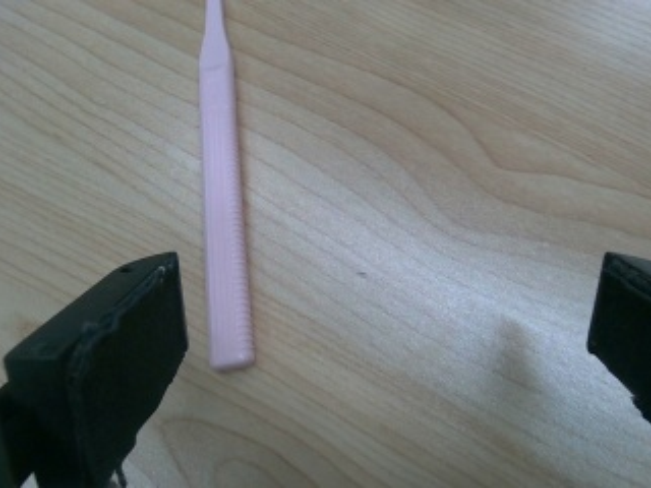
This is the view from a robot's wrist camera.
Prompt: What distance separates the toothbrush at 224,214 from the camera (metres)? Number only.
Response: 0.142

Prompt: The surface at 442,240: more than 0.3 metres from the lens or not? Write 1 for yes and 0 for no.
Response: 0

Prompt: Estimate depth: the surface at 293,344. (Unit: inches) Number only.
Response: 5.1

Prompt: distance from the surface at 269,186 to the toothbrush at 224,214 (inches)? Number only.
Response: 0.7

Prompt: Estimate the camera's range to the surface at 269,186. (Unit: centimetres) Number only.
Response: 14.8

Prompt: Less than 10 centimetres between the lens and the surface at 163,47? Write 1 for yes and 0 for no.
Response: 0

